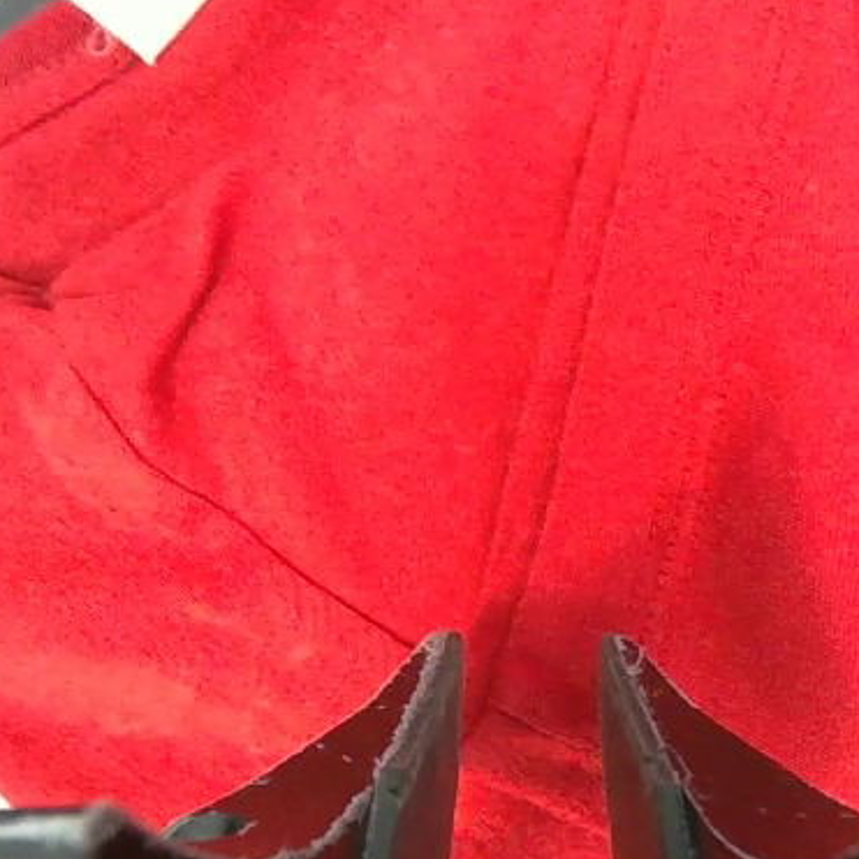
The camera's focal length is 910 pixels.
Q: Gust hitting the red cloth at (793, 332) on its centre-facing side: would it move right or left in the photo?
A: right
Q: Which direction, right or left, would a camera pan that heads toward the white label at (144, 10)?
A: left
